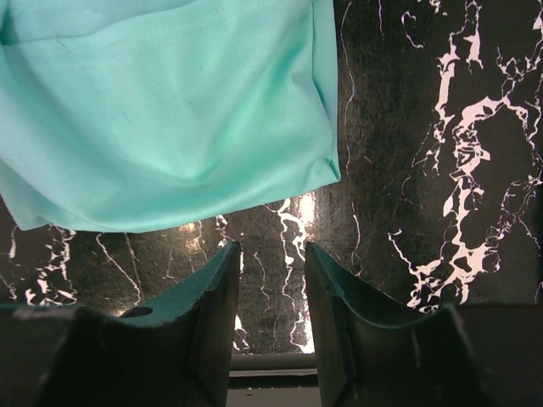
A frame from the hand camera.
### What lateral offset do the fingertips have to make up to be aligned with the teal cloth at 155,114?
A: 6.8 cm left B: 6.8 cm right
A

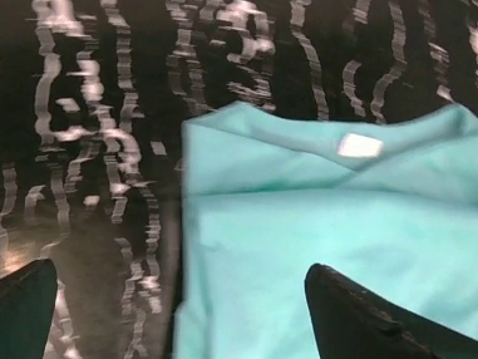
### What lateral offset do the fingertips have to make up to be aligned with the teal cloth at 409,220?
A: 15.6 cm right B: 15.6 cm left
A

